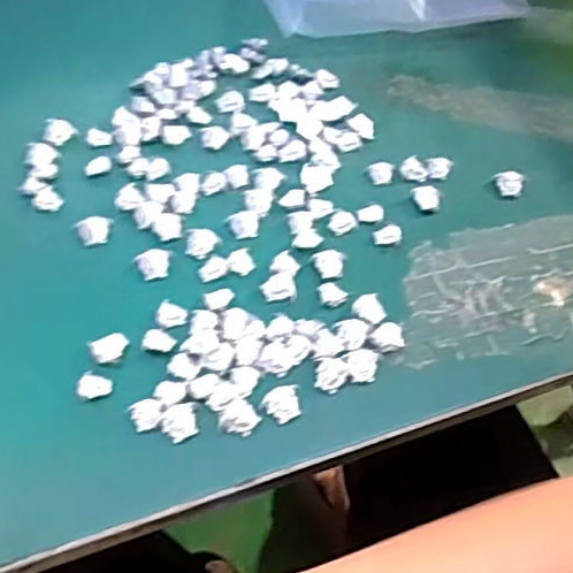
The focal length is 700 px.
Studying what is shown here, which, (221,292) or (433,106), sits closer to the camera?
(221,292)

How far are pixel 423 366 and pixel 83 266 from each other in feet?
0.628

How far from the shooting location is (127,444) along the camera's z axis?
1.075 feet

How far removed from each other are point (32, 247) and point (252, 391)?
0.498 ft

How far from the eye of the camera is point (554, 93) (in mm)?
487

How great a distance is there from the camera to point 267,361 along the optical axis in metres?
0.352

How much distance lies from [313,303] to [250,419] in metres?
0.076

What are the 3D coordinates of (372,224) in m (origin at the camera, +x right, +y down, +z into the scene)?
(0.050, -0.036, 0.409)

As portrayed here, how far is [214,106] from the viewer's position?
0.459 meters

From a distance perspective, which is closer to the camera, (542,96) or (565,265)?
(565,265)

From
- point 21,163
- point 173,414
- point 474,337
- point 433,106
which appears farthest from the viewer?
point 433,106

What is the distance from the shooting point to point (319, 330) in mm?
362

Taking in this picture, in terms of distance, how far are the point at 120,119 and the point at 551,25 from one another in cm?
32.8

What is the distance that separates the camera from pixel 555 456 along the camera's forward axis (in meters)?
1.119

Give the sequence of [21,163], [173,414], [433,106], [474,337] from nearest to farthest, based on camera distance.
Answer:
[173,414] → [474,337] → [21,163] → [433,106]

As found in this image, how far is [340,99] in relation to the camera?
0.463m

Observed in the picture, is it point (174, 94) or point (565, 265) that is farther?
point (174, 94)

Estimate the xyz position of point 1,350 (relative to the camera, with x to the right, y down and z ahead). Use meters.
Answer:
(-0.145, 0.032, 0.357)

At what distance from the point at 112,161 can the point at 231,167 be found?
0.238 ft

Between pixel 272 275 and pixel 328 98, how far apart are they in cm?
15.3

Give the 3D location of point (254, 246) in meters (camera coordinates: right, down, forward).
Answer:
(-0.018, -0.022, 0.394)

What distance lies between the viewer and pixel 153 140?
1.432ft

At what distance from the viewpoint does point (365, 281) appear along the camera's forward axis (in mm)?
387
